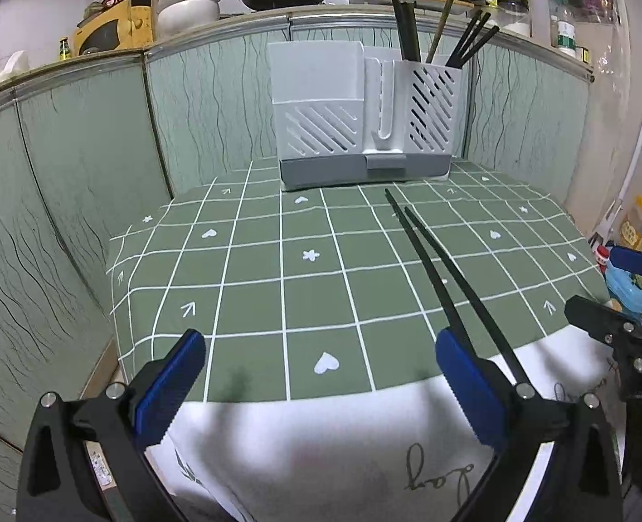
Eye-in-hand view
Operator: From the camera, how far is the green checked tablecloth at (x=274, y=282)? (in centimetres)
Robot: 21.3 centimetres.
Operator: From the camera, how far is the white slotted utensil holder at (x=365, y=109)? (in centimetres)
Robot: 28.9 centimetres.
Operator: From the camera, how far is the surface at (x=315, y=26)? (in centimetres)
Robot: 48.7 centimetres.
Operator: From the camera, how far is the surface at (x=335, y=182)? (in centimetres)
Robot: 33.3 centimetres.
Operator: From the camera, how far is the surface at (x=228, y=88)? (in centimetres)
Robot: 60.3 centimetres.
